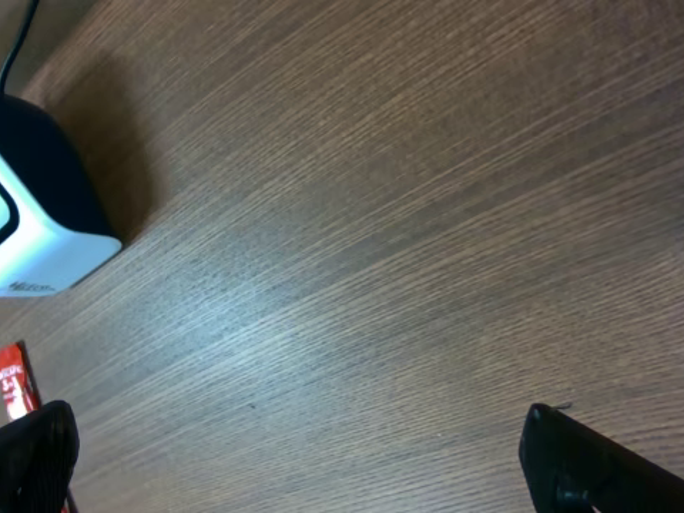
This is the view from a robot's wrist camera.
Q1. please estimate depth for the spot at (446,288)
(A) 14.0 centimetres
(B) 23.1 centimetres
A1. B

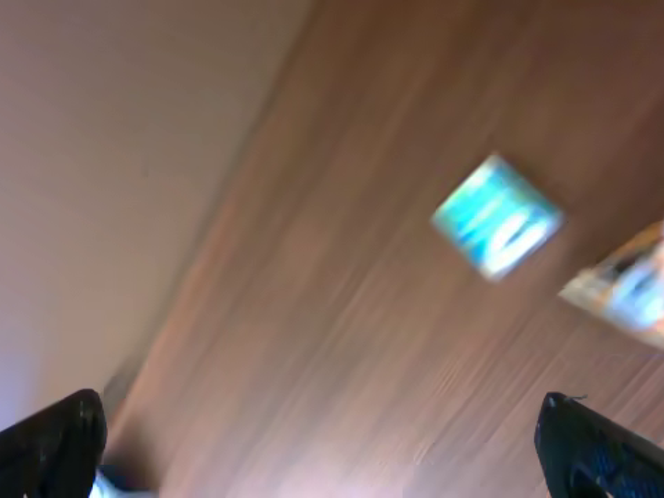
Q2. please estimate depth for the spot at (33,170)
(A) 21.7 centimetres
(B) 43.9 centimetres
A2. B

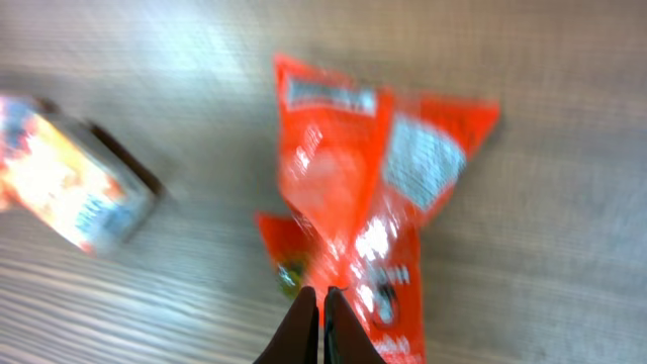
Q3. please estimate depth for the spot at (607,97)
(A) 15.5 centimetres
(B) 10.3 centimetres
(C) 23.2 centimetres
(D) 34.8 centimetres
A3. A

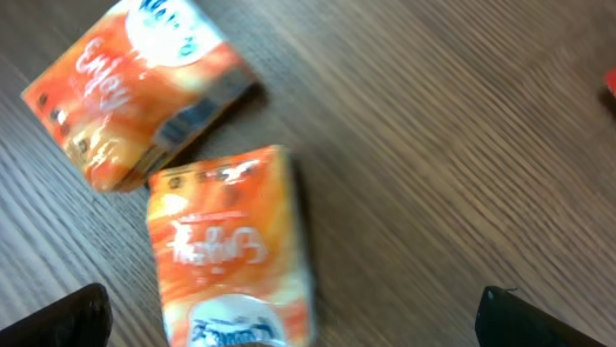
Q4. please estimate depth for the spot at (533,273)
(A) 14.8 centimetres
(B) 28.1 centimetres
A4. A

